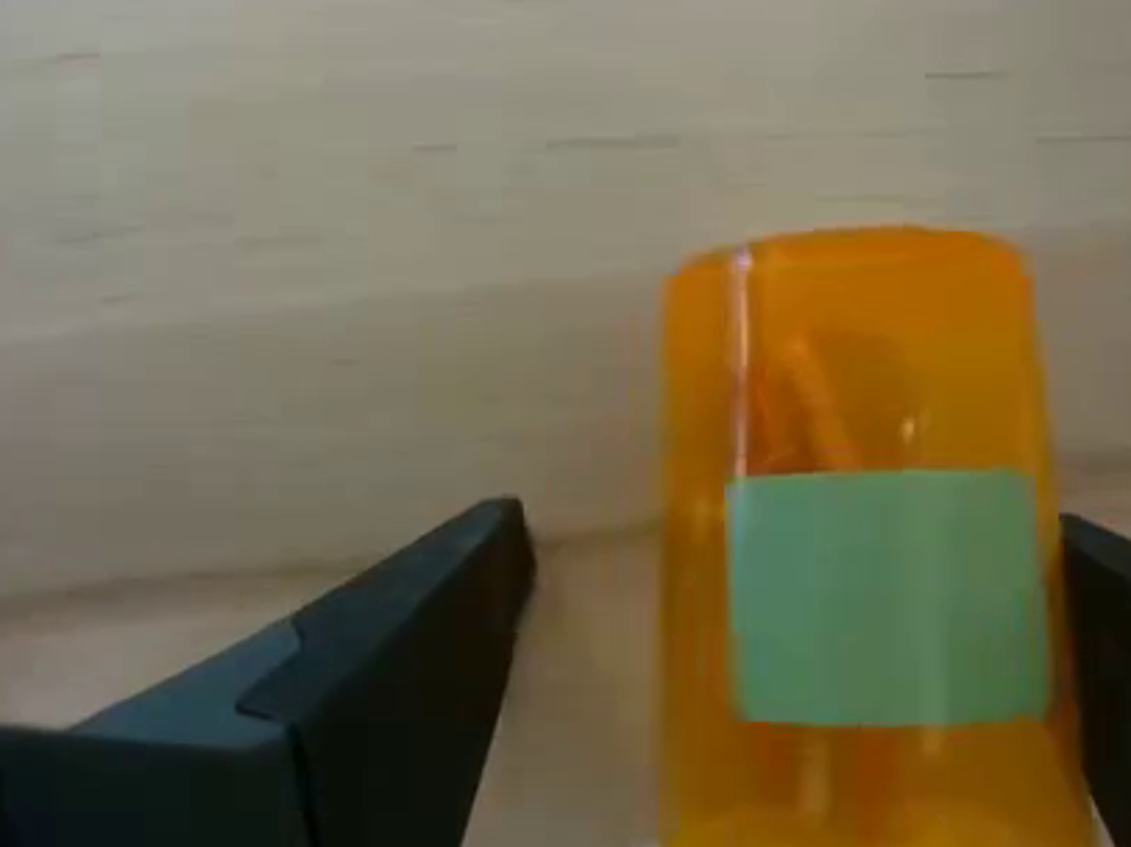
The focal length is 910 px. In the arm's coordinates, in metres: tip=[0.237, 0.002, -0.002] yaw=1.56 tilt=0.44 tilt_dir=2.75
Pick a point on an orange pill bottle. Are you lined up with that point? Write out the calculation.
Orange pill bottle: at (862, 544)
Spot straight below the gripper: (771, 541)
Offset right in the picture ≈ 0.001 m
Offset up in the picture ≈ 0.003 m
Picture right, in the arm's axes = (cos(yaw), sin(yaw)) = (cos(1.56), sin(1.56)) = (0.011, 1.000)
Picture up, in the arm's axes = (-sin(yaw), cos(yaw)) = (-1.000, 0.011)
Move = offset right × picture right + offset up × picture up = 0.001 × (0.011, 1.000) + 0.003 × (-1.000, 0.011) = (-0.003, 0.001) m
New position = tip + move = (0.237, 0.002) + (-0.003, 0.001) = (0.234, 0.003) m
Distance to move = √((-0.003)² + 0.001²) = 0.003 m
Lined up (within 0.02 m)? 0.003 < 0.02, so yes
